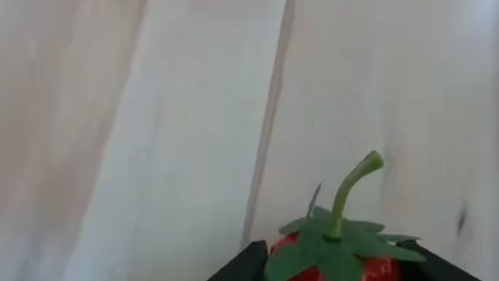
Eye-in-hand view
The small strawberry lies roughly 0.8 in from the fingertips.
